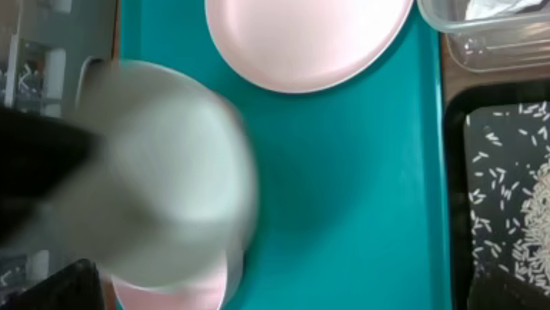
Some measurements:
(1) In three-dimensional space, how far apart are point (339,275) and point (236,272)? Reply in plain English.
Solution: Approximately 8.3 centimeters.
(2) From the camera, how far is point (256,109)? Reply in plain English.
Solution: The camera is 40.5 centimeters from point (256,109).
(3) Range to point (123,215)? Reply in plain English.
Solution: Maybe 27.8 centimeters.
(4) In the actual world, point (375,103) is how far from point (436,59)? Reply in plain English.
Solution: Just about 5.7 centimeters.
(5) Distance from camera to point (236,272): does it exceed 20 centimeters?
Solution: yes
